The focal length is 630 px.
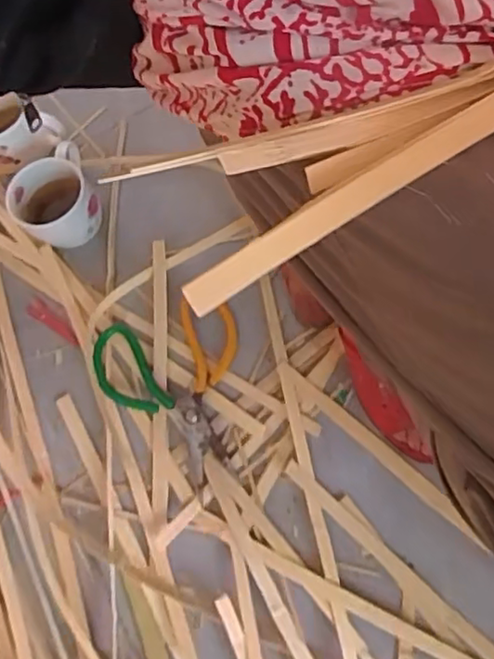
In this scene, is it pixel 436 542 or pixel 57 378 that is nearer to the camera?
pixel 436 542

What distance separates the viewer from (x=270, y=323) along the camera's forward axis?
673 millimetres

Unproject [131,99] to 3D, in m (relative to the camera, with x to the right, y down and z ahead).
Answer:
(-0.145, -0.289, 0.760)

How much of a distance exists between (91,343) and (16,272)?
0.125m

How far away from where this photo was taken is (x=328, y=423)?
652 mm

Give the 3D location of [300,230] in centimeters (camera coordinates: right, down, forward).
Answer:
(2.0, -3.7, 22.5)

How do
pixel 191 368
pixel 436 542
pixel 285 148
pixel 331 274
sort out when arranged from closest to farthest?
pixel 285 148 < pixel 331 274 < pixel 436 542 < pixel 191 368

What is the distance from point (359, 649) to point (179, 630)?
15.6 cm

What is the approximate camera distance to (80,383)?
69.9 centimetres

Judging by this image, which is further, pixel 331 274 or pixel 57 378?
pixel 57 378

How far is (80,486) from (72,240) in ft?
0.805

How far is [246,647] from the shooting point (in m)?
0.611

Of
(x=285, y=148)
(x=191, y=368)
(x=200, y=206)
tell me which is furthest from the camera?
(x=200, y=206)

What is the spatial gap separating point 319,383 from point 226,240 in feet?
0.600

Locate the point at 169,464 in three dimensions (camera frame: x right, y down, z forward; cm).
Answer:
(-7.0, 12.0, 66.6)

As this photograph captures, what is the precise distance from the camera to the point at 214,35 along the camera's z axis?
24.6 cm

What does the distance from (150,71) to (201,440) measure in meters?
0.417

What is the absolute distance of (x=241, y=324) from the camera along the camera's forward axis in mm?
685

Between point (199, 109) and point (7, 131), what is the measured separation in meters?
0.456

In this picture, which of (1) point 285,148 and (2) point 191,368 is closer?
(1) point 285,148

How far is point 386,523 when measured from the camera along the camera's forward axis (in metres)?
0.627

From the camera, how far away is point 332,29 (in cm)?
22.6

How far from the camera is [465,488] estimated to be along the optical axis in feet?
1.041
